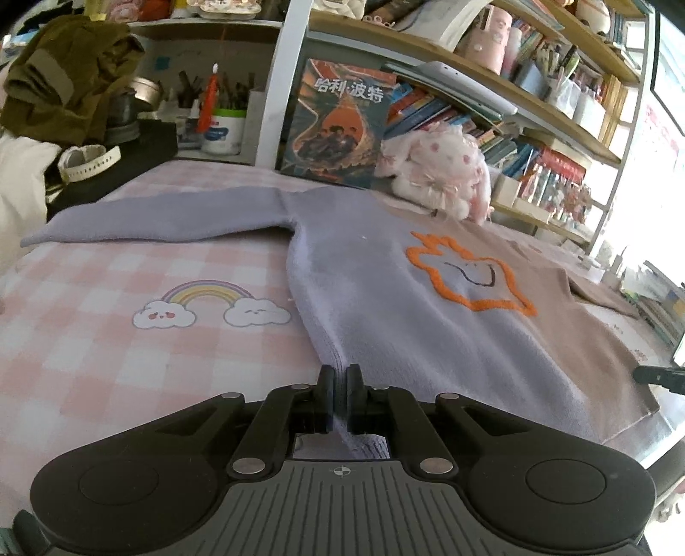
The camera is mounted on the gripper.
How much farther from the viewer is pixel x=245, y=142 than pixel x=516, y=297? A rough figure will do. 26cm
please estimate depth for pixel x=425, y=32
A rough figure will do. 44cm
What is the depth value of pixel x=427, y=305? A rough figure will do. 22cm
